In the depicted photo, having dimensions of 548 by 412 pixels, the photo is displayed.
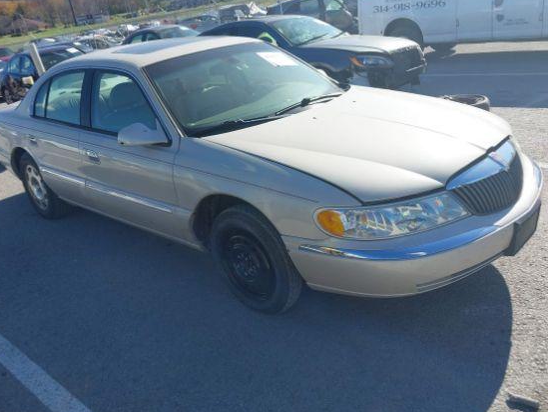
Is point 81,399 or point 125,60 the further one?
point 125,60

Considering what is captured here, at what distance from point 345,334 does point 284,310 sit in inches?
15.7

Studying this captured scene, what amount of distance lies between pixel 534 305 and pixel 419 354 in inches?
31.9

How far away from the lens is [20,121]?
518 cm

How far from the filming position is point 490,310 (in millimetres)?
3164

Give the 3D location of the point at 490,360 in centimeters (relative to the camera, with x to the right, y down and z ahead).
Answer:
(112, 80, 279)

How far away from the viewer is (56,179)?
4818 mm

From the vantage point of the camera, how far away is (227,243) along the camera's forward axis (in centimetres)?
343

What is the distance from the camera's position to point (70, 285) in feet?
13.5

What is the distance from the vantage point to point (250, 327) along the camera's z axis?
10.9 ft

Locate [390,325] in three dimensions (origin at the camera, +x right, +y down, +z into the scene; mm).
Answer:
(692, 708, 3166)

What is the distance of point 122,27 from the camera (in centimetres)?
3675

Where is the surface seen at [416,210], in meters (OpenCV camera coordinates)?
(0.74, 0.02, 2.76)

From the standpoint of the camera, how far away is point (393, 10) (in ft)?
39.8

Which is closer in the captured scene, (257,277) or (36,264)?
(257,277)

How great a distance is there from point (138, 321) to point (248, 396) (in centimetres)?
112

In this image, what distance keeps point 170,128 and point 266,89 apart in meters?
0.89

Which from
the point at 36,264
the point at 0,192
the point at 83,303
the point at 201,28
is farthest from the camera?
the point at 201,28

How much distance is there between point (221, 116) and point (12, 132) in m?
2.84

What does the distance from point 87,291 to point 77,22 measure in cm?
6623

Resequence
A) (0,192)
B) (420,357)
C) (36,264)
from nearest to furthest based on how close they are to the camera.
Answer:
1. (420,357)
2. (36,264)
3. (0,192)

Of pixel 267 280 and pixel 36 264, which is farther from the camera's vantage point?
pixel 36 264

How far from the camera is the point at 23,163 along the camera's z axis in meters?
5.44
